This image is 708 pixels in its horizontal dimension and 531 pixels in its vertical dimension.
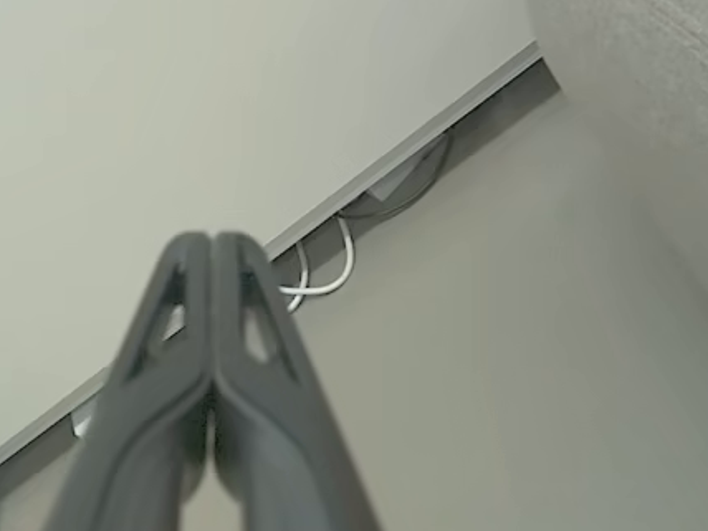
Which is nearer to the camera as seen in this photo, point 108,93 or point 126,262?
point 108,93

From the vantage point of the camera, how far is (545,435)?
0.643 meters

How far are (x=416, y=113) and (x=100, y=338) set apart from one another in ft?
1.408

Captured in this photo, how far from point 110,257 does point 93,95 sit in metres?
0.190

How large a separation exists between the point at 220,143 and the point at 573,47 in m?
0.444

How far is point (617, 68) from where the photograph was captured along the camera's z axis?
1.179ft

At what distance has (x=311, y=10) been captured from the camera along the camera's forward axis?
0.726 m

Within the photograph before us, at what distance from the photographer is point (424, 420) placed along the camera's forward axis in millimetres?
718

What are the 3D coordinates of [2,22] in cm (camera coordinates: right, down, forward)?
(-30.9, -21.4, 66.0)

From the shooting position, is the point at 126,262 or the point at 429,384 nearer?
the point at 429,384

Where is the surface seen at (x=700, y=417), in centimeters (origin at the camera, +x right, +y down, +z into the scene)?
(22.7, 10.0, 58.6)

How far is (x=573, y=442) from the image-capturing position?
2.055ft

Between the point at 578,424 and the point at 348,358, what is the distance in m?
0.248

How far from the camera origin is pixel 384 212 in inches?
35.72

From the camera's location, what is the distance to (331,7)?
0.728 m

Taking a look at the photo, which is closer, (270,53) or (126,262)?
(270,53)

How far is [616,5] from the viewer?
0.354 metres

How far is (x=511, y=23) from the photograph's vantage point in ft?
2.573

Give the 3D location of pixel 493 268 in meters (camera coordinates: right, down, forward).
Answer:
(0.123, 0.002, 0.771)

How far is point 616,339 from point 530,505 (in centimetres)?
14.3

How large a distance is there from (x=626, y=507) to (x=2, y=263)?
2.017 feet
